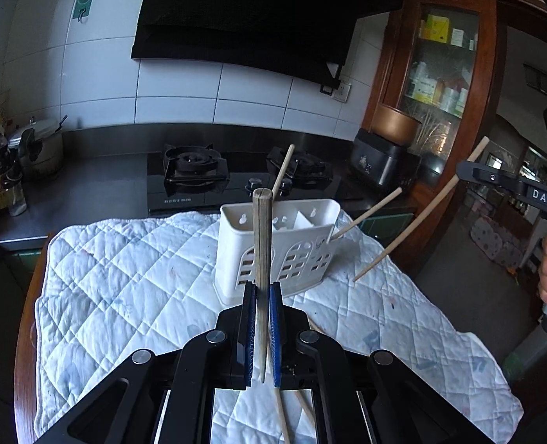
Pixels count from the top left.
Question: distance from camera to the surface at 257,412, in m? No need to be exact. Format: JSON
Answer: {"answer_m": 0.22}

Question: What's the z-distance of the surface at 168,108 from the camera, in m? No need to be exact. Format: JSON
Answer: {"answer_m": 0.81}

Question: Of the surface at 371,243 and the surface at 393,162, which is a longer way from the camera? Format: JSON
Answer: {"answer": "surface at 393,162"}

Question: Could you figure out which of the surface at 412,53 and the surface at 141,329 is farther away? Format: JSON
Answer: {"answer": "surface at 412,53"}

